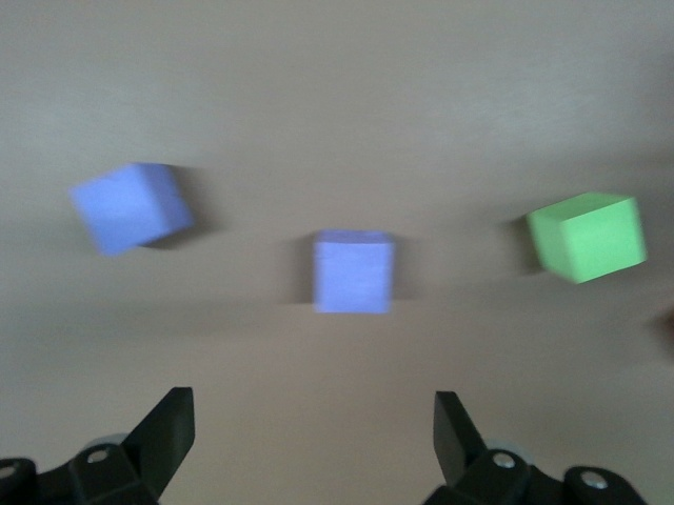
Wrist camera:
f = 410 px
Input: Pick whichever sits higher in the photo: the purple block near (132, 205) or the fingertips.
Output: the purple block near (132, 205)
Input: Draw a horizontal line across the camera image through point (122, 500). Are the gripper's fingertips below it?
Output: no
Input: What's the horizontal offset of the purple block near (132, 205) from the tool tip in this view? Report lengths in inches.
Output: 6.2 inches to the left
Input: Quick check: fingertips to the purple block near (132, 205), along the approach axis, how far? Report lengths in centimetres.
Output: approximately 17.0 centimetres
